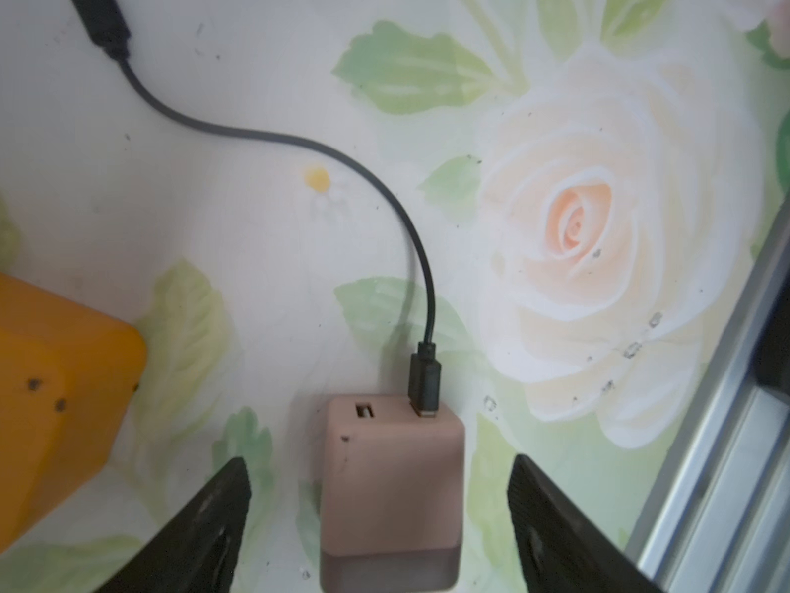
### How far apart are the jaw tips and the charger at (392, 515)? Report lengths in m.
0.009 m

